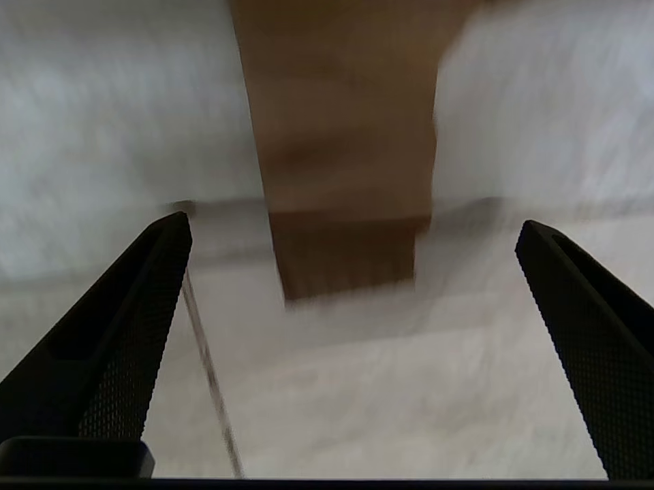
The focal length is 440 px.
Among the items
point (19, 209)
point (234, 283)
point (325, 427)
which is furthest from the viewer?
point (325, 427)

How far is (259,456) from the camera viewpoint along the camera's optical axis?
0.742 ft

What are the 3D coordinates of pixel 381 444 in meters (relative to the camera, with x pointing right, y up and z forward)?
(0.030, -0.111, 0.246)

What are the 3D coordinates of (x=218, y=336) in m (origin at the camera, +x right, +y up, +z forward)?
(-0.046, -0.039, 0.186)

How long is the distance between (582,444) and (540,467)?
31 millimetres

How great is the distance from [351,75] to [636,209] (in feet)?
0.52

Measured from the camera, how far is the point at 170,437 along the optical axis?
20.6cm

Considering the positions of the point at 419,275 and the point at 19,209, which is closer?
the point at 19,209

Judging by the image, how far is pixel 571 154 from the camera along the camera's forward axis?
0.618ft

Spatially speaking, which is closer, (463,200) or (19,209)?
(19,209)

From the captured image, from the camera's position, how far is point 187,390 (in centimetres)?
19.6

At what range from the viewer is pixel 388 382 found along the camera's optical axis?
8.85 inches

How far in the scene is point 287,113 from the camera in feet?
0.46

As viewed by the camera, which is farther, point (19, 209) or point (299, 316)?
point (299, 316)

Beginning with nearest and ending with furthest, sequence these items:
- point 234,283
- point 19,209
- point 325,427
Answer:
point 19,209 < point 234,283 < point 325,427

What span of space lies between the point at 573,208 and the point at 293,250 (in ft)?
0.42

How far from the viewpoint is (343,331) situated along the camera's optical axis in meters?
0.20

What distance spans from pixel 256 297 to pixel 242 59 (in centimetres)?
9.2

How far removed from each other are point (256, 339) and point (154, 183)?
80mm

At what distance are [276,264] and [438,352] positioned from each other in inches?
3.95

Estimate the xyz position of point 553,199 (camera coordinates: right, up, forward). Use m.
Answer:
(0.099, 0.020, 0.197)

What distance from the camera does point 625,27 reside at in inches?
6.62

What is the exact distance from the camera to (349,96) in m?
0.14
